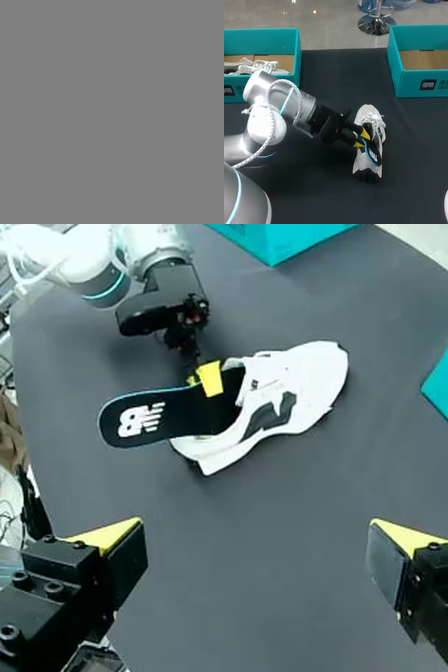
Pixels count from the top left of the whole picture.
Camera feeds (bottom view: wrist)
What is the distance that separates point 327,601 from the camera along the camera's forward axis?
1.236 feet

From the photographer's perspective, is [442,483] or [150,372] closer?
[442,483]

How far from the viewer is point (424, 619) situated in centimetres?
6.3

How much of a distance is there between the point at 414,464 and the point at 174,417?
13.64 inches

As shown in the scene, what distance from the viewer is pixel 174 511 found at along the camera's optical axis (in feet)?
1.532

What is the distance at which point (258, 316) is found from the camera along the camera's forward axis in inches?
21.27

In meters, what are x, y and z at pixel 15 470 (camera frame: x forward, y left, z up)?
(1.409, 1.133, -0.153)

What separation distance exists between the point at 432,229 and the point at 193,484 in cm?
241.8

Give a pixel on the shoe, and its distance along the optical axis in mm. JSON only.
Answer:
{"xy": [280, 381], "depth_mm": 404}

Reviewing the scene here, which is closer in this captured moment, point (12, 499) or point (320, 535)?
point (320, 535)

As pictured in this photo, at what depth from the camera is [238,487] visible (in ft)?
1.493

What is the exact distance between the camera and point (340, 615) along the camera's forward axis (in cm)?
36.6

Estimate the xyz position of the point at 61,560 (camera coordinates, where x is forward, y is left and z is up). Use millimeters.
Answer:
(71, 44, -31)

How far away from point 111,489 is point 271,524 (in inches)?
10.62

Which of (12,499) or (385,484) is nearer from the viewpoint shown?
(385,484)

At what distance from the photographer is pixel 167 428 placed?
374mm

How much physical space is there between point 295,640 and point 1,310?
2.114 m

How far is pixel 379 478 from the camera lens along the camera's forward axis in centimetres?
40.8
